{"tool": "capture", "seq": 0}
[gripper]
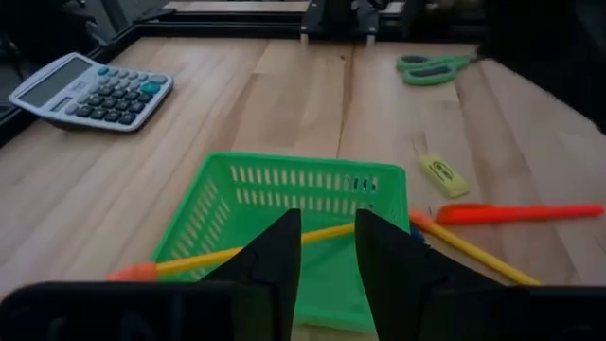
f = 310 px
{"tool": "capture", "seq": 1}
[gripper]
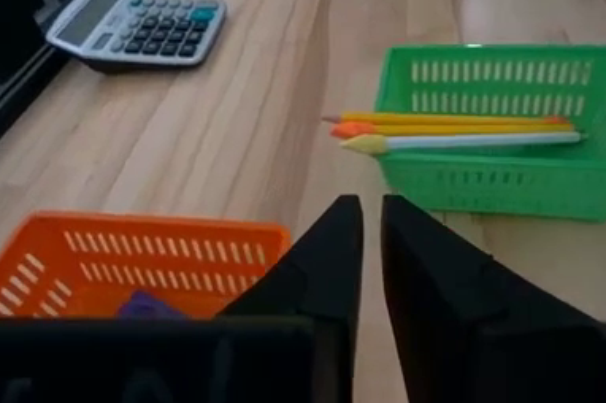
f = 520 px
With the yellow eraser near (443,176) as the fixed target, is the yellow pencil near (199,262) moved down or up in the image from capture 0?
up
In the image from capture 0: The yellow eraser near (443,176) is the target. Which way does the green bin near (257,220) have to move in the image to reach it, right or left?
right
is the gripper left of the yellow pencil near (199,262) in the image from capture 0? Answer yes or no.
no
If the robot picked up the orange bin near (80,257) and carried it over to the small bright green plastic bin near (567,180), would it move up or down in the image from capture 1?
up
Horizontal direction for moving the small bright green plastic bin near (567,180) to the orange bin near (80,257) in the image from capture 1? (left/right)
left
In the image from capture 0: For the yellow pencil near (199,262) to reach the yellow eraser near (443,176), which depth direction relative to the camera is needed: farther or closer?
farther
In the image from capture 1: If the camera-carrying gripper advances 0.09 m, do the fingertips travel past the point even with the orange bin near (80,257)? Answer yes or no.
no
